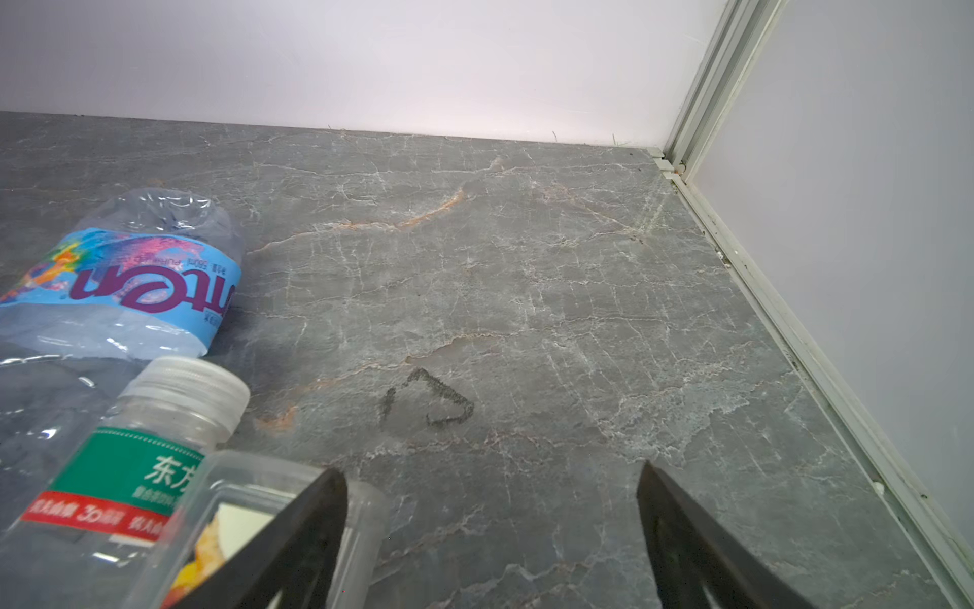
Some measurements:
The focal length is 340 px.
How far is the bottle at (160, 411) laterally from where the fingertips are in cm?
Left 13.2 cm
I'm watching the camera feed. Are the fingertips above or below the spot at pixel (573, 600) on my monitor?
Above
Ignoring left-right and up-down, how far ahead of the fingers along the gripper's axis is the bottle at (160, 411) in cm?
3.9 cm
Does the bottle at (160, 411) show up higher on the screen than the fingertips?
Yes
